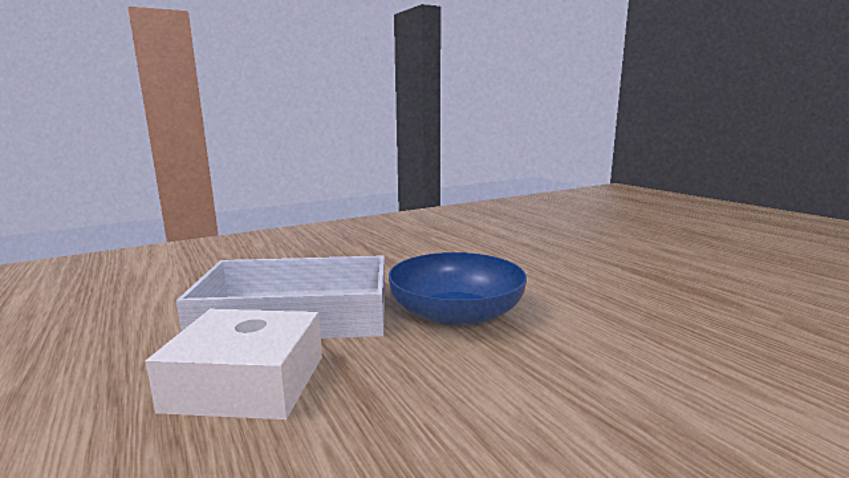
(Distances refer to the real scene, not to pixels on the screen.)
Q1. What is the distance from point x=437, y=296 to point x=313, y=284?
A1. 106mm

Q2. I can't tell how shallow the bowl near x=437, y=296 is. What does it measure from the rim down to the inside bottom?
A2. 29mm

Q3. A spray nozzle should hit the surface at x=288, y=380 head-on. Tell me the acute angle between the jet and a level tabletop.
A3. 1 deg

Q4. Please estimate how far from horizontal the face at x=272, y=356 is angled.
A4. 0 deg

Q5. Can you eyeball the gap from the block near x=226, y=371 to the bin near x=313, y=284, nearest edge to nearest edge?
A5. 15mm

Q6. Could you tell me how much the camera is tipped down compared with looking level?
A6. 16 deg

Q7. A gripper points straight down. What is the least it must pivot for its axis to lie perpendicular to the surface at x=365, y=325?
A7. 90 deg

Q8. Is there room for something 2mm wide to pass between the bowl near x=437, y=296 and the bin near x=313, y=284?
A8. yep

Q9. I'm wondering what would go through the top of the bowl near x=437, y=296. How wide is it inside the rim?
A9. 103mm

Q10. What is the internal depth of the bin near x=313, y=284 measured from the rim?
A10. 29mm

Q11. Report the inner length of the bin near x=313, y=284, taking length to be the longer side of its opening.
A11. 131mm

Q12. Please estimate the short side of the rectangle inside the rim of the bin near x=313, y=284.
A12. 78mm

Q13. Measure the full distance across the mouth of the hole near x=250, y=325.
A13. 18mm

